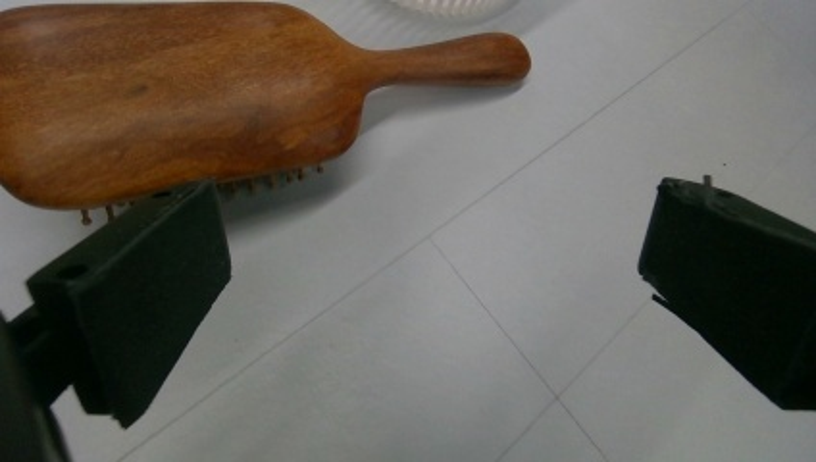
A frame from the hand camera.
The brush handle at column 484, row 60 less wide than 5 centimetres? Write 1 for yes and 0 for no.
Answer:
1
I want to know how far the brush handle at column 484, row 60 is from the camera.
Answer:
21.4 centimetres
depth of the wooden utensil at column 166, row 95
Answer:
14.7 centimetres
